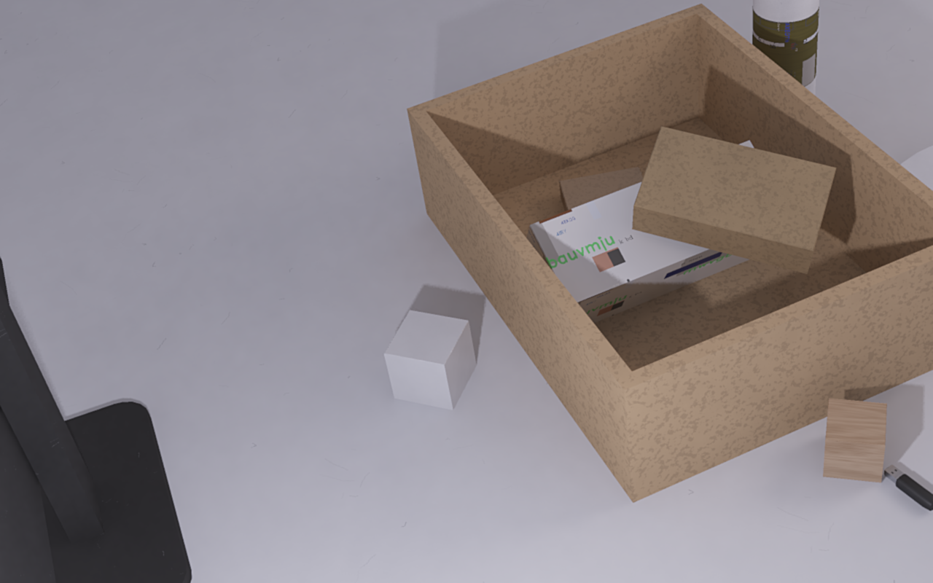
the block seen at (431, 359) distance from viewpoint ... 108.0 centimetres.
closer: the plug seen at (910, 487) or the point at (830, 263) ... The plug seen at (910, 487).
distance between the point at (484, 302) and the box seen at (733, 199) ... 24.3 centimetres.
the box seen at (733, 199) distance from lens ... 107.6 centimetres.
